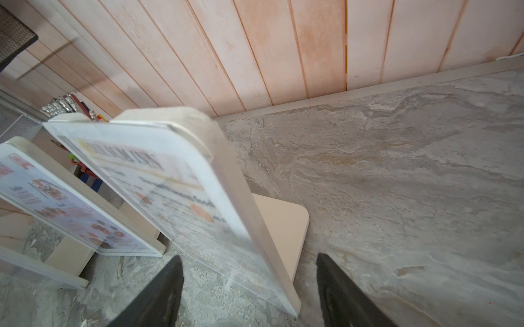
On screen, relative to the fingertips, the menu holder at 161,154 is higher.
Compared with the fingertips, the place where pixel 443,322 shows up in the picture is lower.
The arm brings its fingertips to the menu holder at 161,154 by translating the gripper 0.040 m left, 0.055 m up and 0.009 m forward.
